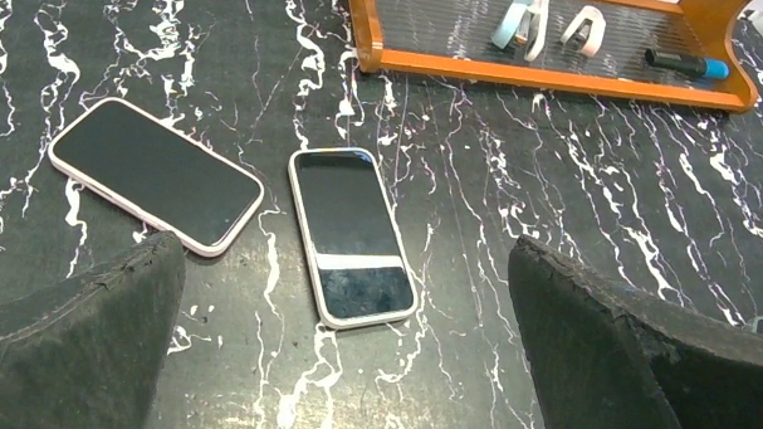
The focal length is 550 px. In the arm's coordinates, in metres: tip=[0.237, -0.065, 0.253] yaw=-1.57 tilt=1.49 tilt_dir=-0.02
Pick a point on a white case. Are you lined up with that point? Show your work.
White case: at (205, 250)
Going straight down, the gripper lands at: (244, 423)
Gap right in the picture ≈ -0.041 m
Gap up in the picture ≈ 0.110 m
Picture right, in the arm's axes = (cos(yaw), sin(yaw)) = (cos(-1.57), sin(-1.57)) = (0.001, -1.000)
Picture up, in the arm's axes = (-sin(yaw), cos(yaw)) = (1.000, 0.001)
Move = gap right × picture right + gap up × picture up = -0.041 × (0.001, -1.000) + 0.110 × (1.000, 0.001) = (0.110, 0.041) m
Target = tip + move = (0.237, -0.065) + (0.110, 0.041) = (0.347, -0.024) m
Length of the move = √(0.110² + 0.041²) = 0.117 m
Lined up (within 0.02 m)? 0.117 ≥ 0.02, so no
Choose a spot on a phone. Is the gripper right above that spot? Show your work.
Phone: at (135, 162)
Going straight down, the gripper lands at: (244, 423)
Gap right in the picture ≈ -0.103 m
Gap up in the picture ≈ 0.174 m
Picture right, in the arm's axes = (cos(yaw), sin(yaw)) = (cos(-1.57), sin(-1.57)) = (0.001, -1.000)
Picture up, in the arm's axes = (-sin(yaw), cos(yaw)) = (1.000, 0.001)
Move = gap right × picture right + gap up × picture up = -0.103 × (0.001, -1.000) + 0.174 × (1.000, 0.001) = (0.174, 0.103) m
Target = tip + move = (0.237, -0.065) + (0.174, 0.103) = (0.411, 0.038) m
Length of the move = √(0.174² + 0.103²) = 0.202 m
Lined up (within 0.02 m)? 0.202 ≥ 0.02, so no
